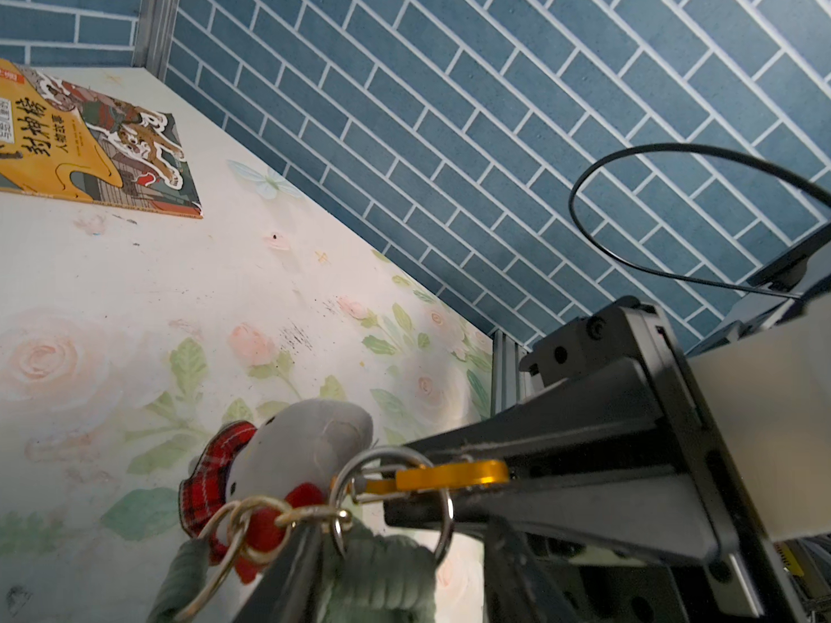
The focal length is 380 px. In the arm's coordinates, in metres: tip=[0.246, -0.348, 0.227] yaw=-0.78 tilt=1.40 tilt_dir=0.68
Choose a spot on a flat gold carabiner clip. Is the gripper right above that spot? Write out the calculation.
Flat gold carabiner clip: pixel (449, 475)
Going straight down, the gripper lands at: (375, 545)
Gap right in the picture ≈ 0.007 m
Gap up in the picture ≈ 0.010 m
Picture right, in the arm's axes = (cos(yaw), sin(yaw)) = (cos(-0.78), sin(-0.78)) = (0.711, -0.703)
Picture up, in the arm's axes = (-sin(yaw), cos(yaw)) = (0.703, 0.711)
Move = gap right × picture right + gap up × picture up = 0.007 × (0.711, -0.703) + 0.010 × (0.703, 0.711) = (0.012, 0.002) m
Target = tip + move = (0.246, -0.348) + (0.012, 0.002) = (0.258, -0.346) m
Distance to move = √(0.012² + 0.002²) = 0.012 m
Lined up (within 0.02 m)? 0.012 < 0.02, so yes
